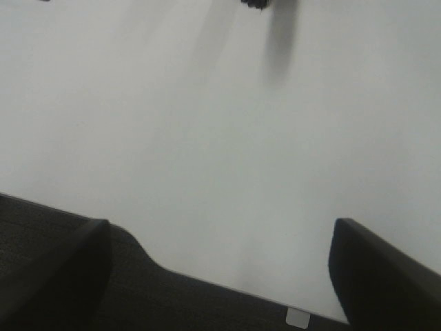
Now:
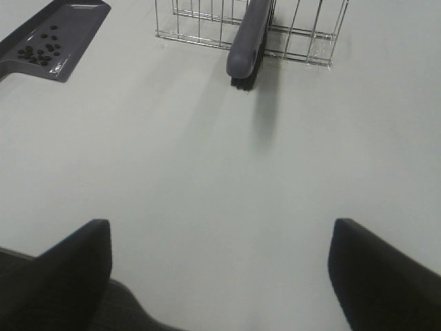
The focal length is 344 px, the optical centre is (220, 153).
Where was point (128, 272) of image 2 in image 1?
[130, 217]
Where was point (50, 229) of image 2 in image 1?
[47, 172]
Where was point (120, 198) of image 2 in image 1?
[118, 139]
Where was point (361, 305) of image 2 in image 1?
on the gripper
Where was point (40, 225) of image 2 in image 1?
[36, 167]
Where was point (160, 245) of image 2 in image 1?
[162, 189]
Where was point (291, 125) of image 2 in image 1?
[309, 53]
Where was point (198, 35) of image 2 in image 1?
out of view
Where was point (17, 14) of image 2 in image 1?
out of view
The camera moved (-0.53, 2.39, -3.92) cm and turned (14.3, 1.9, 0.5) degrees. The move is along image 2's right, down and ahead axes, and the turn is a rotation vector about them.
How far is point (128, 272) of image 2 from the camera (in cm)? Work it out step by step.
Same point in image 1: (130, 217)
Lens distortion: small
Without the rotation = (130, 217) rotated by (-14.3, -1.9, -0.5) degrees = (111, 314)
Parallax in y = 314 - 272 = 42 px
Pixels from centre = 314 - 153 = 161 px
Depth = (focal length * move down - pixels from centre * move ahead) / parallax = (344 * 2.39 - 161 * (-3.92)) / 42 = (822.16 - (-631.12)) / 42 = 1453.28 / 42 = 34.6 cm
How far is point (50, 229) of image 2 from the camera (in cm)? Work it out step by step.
Same point in image 1: (47, 172)
Lens distortion: small
Without the rotation = (47, 172) rotated by (-14.3, -1.9, -0.5) degrees = (24, 264)
Parallax in y = 264 - 229 = 35 px
Pixels from centre = 264 - 153 = 111 px
Depth = (focal length * move down - pixels from centre * move ahead) / parallax = (344 * 2.39 - 111 * (-3.92)) / 35 = (822.16 - (-435.12)) / 35 = 1257.28 / 35 = 35.9 cm
